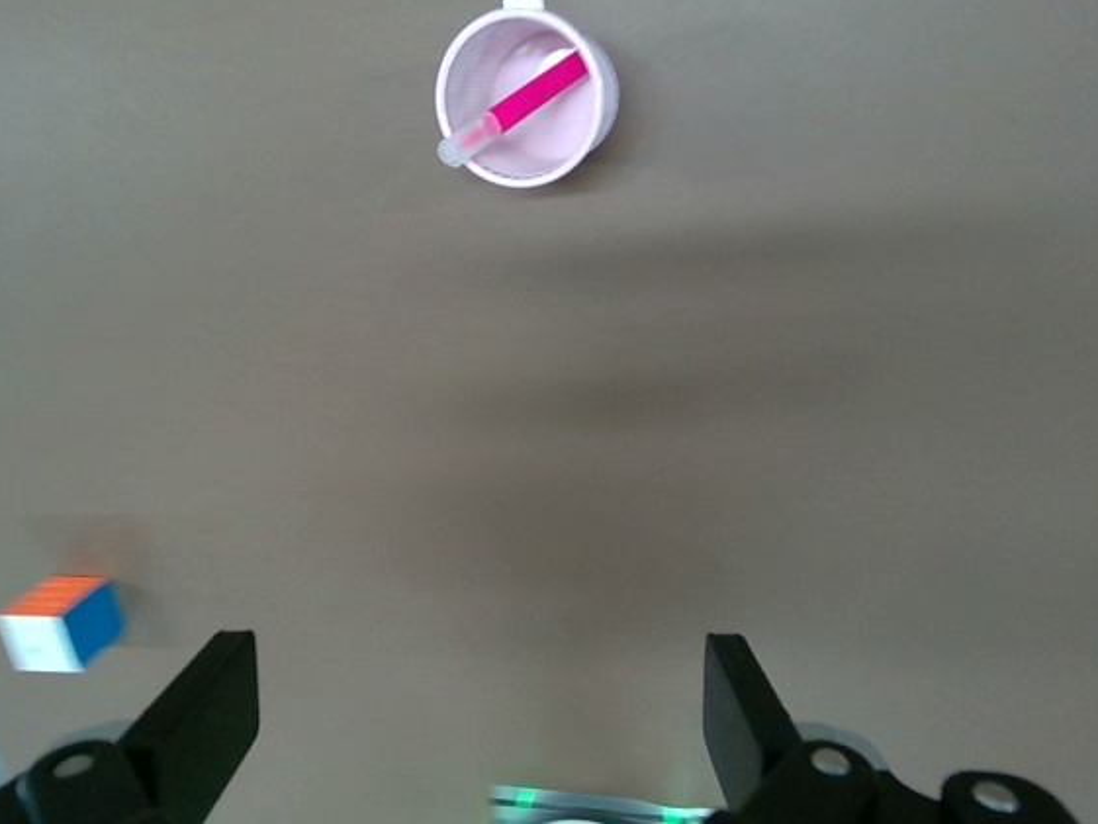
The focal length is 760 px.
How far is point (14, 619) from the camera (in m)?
0.652
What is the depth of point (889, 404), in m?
0.504
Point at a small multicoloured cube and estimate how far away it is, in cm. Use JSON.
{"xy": [63, 621], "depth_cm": 64.9}
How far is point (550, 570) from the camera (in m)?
0.600
